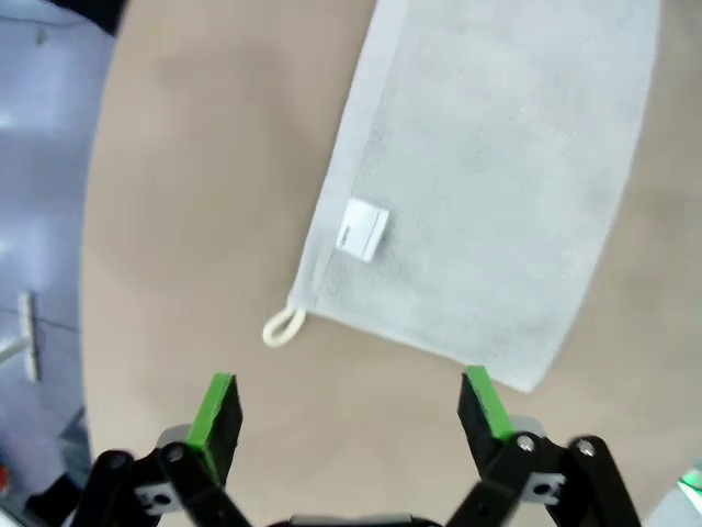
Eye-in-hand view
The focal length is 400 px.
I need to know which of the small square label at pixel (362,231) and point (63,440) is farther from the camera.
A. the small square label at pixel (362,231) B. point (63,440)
B

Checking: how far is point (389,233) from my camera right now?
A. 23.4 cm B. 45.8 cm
A

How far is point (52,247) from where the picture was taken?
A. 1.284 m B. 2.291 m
A

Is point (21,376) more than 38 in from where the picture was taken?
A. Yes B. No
A

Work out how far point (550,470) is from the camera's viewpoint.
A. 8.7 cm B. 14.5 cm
A

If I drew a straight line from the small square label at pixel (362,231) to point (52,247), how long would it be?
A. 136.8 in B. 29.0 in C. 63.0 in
C

